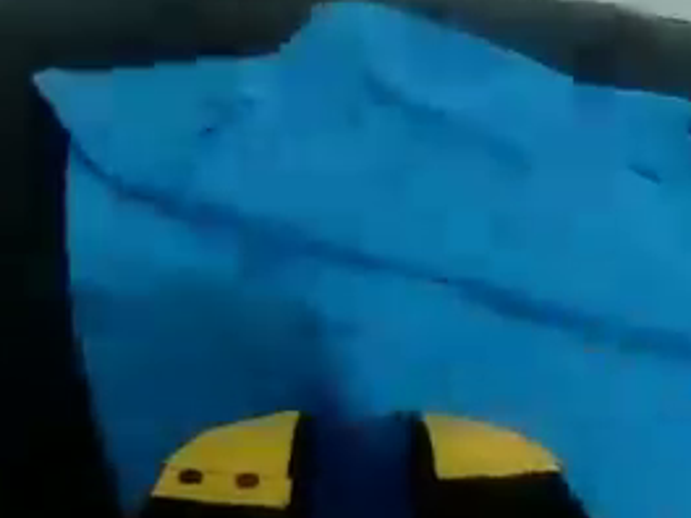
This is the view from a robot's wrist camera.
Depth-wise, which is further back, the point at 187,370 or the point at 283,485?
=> The point at 187,370.
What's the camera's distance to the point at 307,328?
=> 5.4 inches.
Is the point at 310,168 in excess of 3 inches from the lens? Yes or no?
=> Yes.
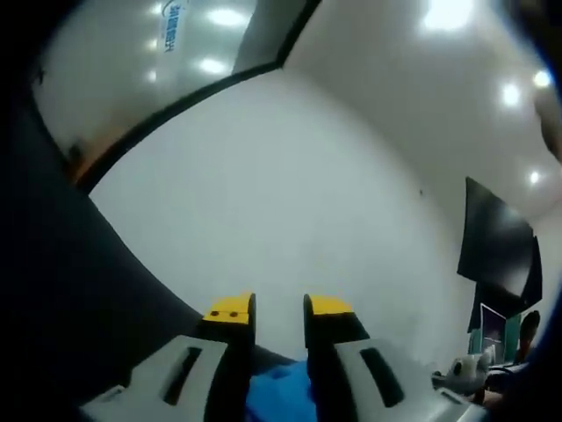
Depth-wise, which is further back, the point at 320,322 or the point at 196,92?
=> The point at 196,92.
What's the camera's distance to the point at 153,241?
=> 19.9 inches.
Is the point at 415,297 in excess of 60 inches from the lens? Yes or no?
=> No.
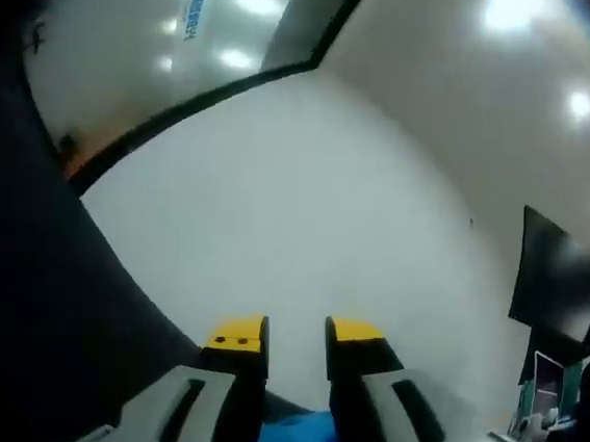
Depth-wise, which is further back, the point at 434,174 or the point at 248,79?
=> The point at 434,174.
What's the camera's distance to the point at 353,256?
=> 30.6 inches.
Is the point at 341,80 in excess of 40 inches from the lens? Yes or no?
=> Yes.
